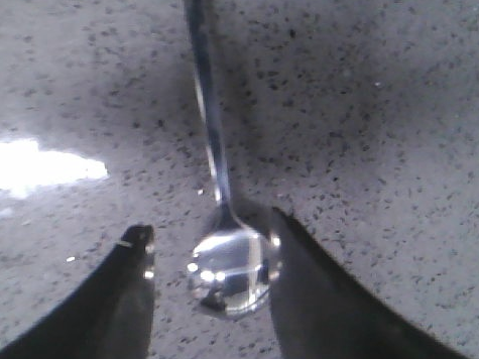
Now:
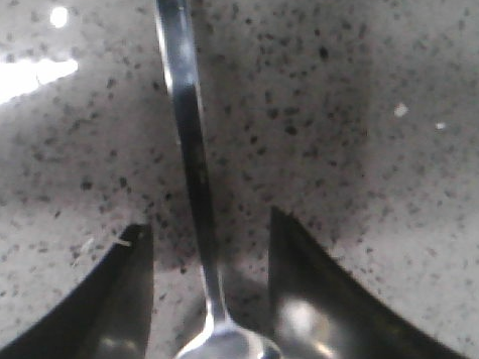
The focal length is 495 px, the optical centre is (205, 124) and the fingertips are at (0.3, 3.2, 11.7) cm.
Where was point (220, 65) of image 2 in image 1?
[224, 41]
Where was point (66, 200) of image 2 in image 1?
[122, 135]
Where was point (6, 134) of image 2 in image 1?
[86, 87]
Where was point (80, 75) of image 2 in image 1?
[134, 48]
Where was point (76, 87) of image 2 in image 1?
[132, 56]
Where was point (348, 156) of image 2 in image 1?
[314, 106]
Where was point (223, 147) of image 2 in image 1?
[228, 98]
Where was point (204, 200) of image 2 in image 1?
[215, 142]
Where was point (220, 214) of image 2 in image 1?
[226, 149]
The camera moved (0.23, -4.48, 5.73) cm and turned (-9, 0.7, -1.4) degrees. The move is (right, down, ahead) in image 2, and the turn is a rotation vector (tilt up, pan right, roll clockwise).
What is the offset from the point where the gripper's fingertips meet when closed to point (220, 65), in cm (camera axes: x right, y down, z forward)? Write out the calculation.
In image 1: (224, 41)
Lens distortion: small
Without the rotation = (224, 41) rotated by (9, -0.7, 1.4) degrees = (222, -41)
Shift in y = -41 - 65 = -106 px
Pixels from centre = -41 - 124 = -165 px
Depth = (focal length * move down - pixels from centre * move ahead) / shift = (495 * (-4.48) - (-165) * 5.73) / (-106) = (-2217.6 - (-945.45)) / (-106) = -1272.15 / (-106) = 12.0 cm
Right of the camera = (x - centre x) * depth / focal length = (220 - 205) * 12.0 / 495 = 0.4 cm
Down from the camera = (y - centre y) * depth / focal length = (65 - 124) * 12.0 / 495 = -1.4 cm
From the fingertips = (right, down, depth) - fingertips = (0.4, -1.4, 12.0) - (0.3, 3.2, 11.7) = (0.1, -4.6, 0.3) cm
Is that point where the fingertips would close? no
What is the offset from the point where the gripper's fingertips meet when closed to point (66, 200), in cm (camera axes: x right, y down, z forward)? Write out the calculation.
In image 1: (122, 135)
Lens distortion: small
Without the rotation = (122, 135) rotated by (9, -0.7, 1.4) degrees = (116, 55)
Shift in y = 55 - 200 = -145 px
Pixels from centre = 55 - 124 = -69 px
Depth = (focal length * move down - pixels from centre * move ahead) / shift = (495 * (-4.48) - (-69) * 5.73) / (-145) = (-2217.6 - (-395.37)) / (-145) = -1822.23 / (-145) = 12.6 cm
Right of the camera = (x - centre x) * depth / focal length = (66 - 205) * 12.6 / 495 = -3.5 cm
Down from the camera = (y - centre y) * depth / focal length = (200 - 124) * 12.6 / 495 = 1.9 cm
From the fingertips = (right, down, depth) - fingertips = (-3.5, 1.9, 12.6) - (0.3, 3.2, 11.7) = (-3.8, -1.3, 0.9) cm
Is that point where the fingertips would close? maybe
